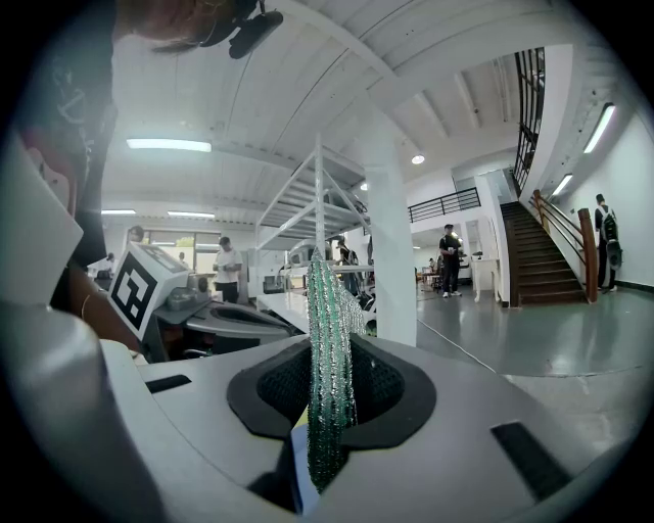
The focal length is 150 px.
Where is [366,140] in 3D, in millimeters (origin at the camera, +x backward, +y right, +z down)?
(-1201, 299, -1110)

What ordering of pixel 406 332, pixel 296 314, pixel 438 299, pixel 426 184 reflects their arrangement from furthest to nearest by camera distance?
pixel 426 184 > pixel 438 299 > pixel 296 314 > pixel 406 332

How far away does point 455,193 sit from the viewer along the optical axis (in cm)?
487.2

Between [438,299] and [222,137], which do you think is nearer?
[222,137]

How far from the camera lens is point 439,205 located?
213.93 inches

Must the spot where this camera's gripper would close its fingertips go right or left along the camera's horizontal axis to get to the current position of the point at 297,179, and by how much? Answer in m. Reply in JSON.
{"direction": "left", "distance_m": 0.324}

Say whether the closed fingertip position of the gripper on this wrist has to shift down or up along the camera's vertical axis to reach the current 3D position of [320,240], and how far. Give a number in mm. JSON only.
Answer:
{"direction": "up", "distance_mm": 171}

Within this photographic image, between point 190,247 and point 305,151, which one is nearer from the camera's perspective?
point 305,151

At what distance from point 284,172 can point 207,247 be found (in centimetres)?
380.4

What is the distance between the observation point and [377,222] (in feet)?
3.667

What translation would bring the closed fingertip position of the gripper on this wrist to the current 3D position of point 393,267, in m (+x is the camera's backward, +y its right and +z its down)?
(-0.936, 0.428, -0.006)

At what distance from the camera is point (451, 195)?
491.7 centimetres

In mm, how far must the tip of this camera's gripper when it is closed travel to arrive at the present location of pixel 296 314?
1382

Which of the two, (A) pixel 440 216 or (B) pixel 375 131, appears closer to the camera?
(B) pixel 375 131

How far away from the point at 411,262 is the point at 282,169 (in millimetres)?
2447

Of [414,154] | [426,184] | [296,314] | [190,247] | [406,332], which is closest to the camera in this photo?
[406,332]

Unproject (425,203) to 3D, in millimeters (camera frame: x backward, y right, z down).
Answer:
(-5896, 3963, -2454)

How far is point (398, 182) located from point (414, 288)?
0.854 m

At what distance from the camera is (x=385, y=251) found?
1.073 m

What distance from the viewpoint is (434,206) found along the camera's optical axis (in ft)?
18.368

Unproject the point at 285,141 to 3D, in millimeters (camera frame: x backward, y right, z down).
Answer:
(-1917, -721, -1779)

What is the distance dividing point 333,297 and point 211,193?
4.367 m

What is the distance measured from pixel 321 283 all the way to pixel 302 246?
114.8 centimetres

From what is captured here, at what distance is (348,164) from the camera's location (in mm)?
1186

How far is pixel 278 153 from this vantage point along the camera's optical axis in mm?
2156

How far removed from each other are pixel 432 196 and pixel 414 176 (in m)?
1.348

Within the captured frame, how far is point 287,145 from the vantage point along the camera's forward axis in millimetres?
2009
